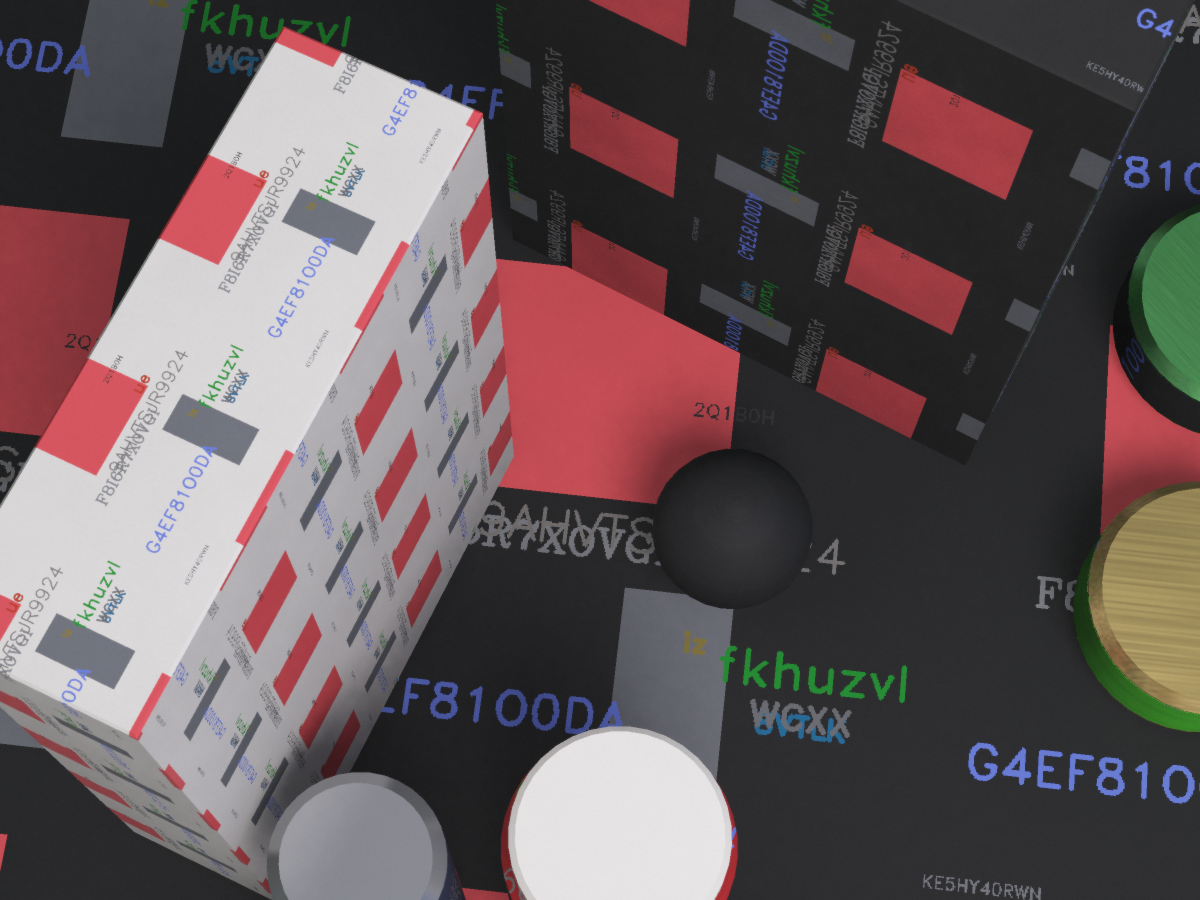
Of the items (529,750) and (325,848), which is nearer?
(325,848)

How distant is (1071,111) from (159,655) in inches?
10.72

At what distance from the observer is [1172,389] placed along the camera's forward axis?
84.1 centimetres

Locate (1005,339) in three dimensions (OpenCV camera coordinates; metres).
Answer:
(0.131, -0.036, 0.749)

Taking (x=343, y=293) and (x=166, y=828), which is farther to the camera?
(x=166, y=828)

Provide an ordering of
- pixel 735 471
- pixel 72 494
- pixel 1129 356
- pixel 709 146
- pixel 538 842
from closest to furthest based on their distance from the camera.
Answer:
pixel 72 494
pixel 538 842
pixel 709 146
pixel 735 471
pixel 1129 356

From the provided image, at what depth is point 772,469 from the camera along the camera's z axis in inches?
31.86

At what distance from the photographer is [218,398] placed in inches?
22.62

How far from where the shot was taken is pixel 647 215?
80.5cm

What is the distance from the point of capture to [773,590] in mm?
809

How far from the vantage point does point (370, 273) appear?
586 millimetres

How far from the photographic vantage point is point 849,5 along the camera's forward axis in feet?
2.03

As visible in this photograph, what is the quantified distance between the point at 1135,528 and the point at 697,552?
0.16 metres

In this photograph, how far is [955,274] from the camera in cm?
72.6

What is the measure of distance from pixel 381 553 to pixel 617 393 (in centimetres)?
17.9

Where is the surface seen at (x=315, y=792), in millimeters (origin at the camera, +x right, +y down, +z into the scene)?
(-84, 101, 686)

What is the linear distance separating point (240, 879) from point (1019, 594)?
0.29 m
